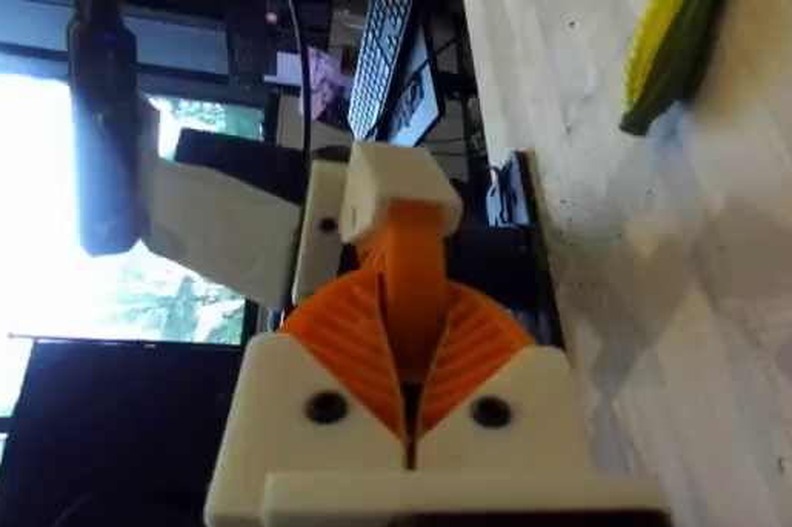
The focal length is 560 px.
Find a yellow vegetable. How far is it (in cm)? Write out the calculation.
Location: (671, 56)
Opposite edges: (630, 52), (692, 73)
Apparent size = √((692 - 630)² + (73 - 52)²) = 65 px
Real size ≈ 3.2 cm
Depth = focal length · real size / apparent size = 560 · 3.2 / 65 = 27.6 cm
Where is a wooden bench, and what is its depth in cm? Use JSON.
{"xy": [757, 308], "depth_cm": 24.2}
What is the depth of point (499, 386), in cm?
15.4
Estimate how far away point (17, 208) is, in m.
2.625
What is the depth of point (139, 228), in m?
0.304
